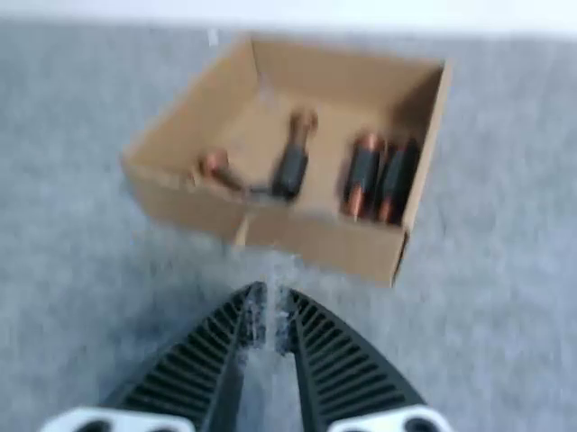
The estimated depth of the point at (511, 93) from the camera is 32.5 centimetres.
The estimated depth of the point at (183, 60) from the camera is 37.9 centimetres.
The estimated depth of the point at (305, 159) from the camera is 26.3 centimetres.
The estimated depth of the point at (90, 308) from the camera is 21.1 centimetres.
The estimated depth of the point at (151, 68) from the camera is 37.1 centimetres.
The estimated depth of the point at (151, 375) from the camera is 8.5 centimetres.
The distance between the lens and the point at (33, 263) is 23.1 centimetres.
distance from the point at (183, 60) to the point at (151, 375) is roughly 35.2 centimetres
